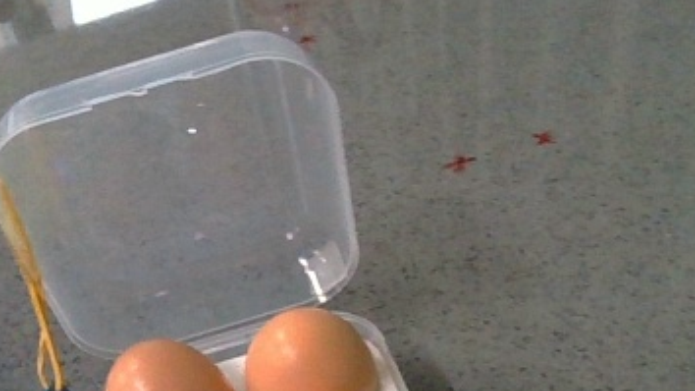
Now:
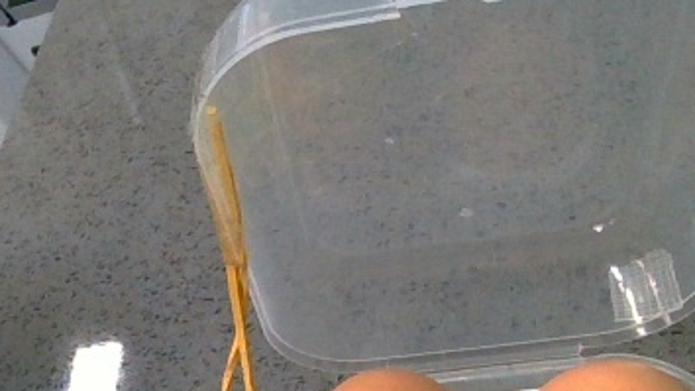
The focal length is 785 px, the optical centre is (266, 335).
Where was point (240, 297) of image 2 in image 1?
[40, 304]
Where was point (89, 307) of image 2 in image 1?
out of view
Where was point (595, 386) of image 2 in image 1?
[281, 325]
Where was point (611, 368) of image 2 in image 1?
[291, 312]
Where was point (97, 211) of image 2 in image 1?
out of view
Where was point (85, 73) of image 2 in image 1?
out of view
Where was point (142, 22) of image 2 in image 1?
out of view
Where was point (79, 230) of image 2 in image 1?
out of view
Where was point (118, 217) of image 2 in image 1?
out of view
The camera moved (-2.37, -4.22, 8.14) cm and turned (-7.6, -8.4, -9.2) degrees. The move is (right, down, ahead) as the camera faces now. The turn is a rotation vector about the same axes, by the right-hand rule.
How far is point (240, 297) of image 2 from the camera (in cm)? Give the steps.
Same point in image 1: (40, 304)
Lens distortion: small
Corrected for the turn = (40, 304) rotated by (7.6, 8.4, 9.2) degrees = (173, 175)
Shift in y = 175 - 297 = -122 px
Pixels from centre = 175 - 335 = -160 px
Depth = (focal length * move down - pixels from centre * move ahead) / shift = (785 * (-4.22) - (-160) * 8.14) / (-122) = (-3312.7 - (-1302.4)) / (-122) = -2010.3 / (-122) = 16.5 cm
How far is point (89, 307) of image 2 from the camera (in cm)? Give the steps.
Same point in image 1: out of view, so can't triangulate
Estimated depth: about 30.1 cm
